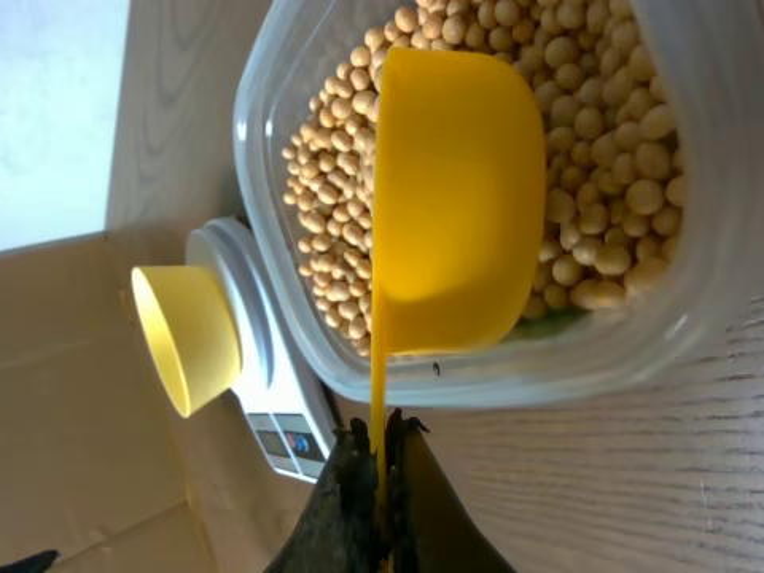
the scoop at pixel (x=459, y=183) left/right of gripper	right
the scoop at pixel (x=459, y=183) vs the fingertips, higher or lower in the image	higher
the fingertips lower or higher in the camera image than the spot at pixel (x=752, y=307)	lower
